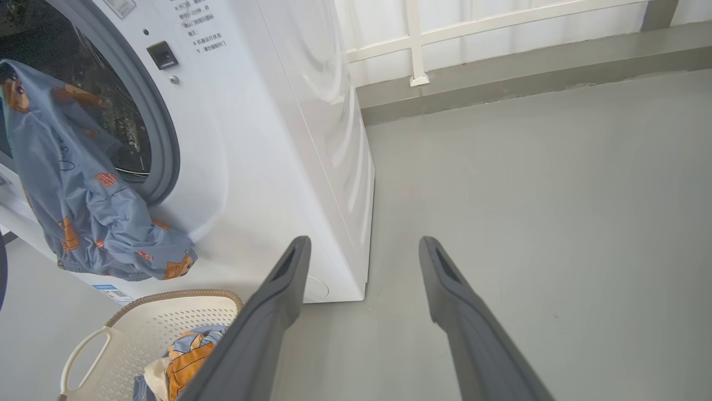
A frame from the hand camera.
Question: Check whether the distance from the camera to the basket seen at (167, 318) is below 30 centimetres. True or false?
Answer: False.

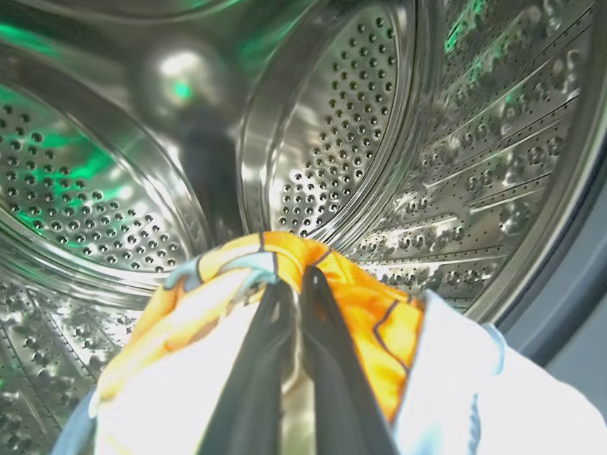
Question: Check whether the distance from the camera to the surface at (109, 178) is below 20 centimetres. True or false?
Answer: False.

